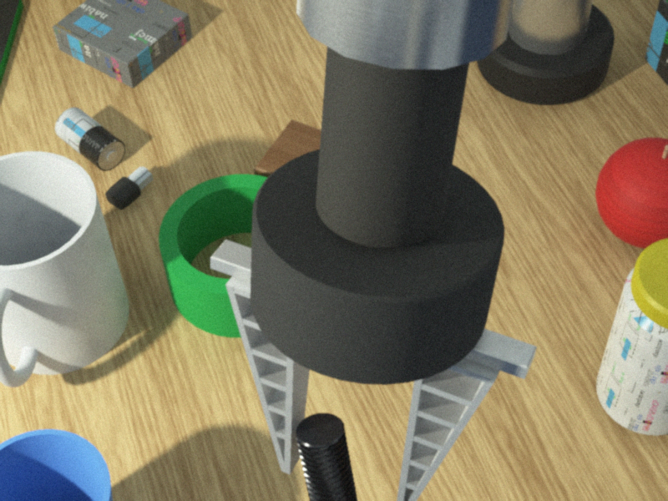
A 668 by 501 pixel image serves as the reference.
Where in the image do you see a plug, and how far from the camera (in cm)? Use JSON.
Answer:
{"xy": [129, 188], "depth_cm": 78.1}

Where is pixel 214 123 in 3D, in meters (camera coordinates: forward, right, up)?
(0.835, -0.091, 0.096)

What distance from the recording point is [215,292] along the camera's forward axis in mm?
677

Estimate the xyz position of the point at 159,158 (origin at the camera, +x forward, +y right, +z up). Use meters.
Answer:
(0.815, -0.128, 0.068)

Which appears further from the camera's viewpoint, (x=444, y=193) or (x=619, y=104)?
(x=619, y=104)

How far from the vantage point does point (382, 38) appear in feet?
0.933

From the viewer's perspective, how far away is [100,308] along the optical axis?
68.0cm

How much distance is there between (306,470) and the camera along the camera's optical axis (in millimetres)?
442

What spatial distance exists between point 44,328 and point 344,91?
0.402 metres

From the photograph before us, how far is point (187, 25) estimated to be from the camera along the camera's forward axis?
0.883 meters

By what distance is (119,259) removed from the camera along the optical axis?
29.81 inches

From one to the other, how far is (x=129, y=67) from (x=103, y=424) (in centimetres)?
29.9

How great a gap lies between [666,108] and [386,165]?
0.568m

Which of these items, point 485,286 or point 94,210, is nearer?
point 485,286

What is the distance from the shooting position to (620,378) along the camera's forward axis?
631 millimetres

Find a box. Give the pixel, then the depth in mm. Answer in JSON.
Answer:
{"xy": [123, 36], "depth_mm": 862}

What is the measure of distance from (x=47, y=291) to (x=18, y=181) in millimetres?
88

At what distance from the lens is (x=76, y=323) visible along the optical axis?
0.670 meters

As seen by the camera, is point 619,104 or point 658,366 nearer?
point 658,366
